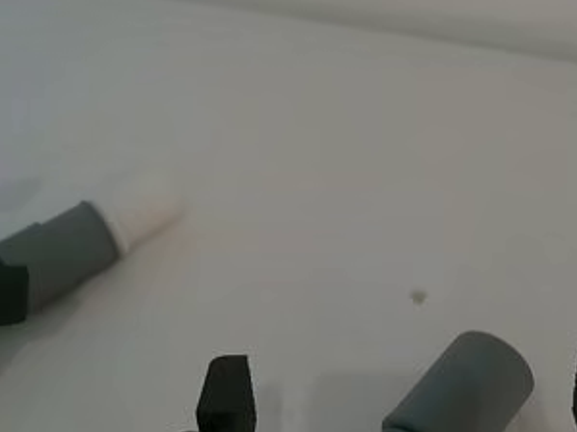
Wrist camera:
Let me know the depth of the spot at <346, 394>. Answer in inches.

9.4 in

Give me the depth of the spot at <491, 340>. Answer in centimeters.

20.9 cm

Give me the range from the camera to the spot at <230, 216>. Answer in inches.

12.0 in

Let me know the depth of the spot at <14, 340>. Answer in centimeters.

26.9 cm

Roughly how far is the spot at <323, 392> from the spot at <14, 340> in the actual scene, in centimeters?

10.9 cm

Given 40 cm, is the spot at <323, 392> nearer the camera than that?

yes

